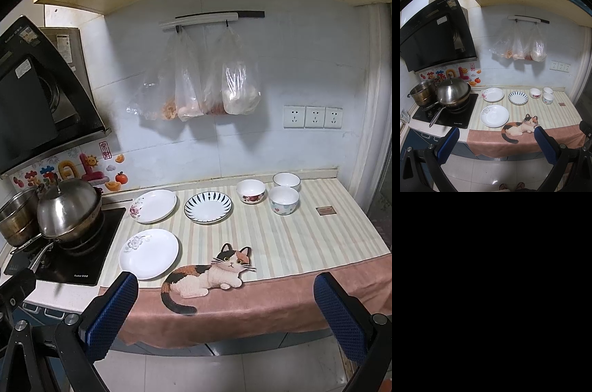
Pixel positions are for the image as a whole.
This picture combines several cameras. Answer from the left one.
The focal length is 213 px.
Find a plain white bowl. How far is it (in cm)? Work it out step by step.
Location: (286, 180)
Opposite edges: (273, 177), (301, 183)
Apparent size = sqrt((301 - 273)^2 + (183 - 177)^2) = 29 px
Actual size: about 11.4 cm
Depth = focal length * actual size / apparent size = 213 * 11.4 / 29 = 83.7 cm
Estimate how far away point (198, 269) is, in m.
0.603
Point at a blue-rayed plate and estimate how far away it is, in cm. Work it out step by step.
Location: (207, 207)
Opposite edges: (184, 207), (232, 207)
Apparent size = 232 - 184 = 48 px
Actual size: about 18.6 cm
Depth = focal length * actual size / apparent size = 213 * 18.6 / 48 = 82.5 cm
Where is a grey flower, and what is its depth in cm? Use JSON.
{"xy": [135, 242], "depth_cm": 68.7}
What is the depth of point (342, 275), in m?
0.528
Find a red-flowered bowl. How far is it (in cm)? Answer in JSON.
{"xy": [251, 191], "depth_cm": 79.7}
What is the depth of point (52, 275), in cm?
58.8
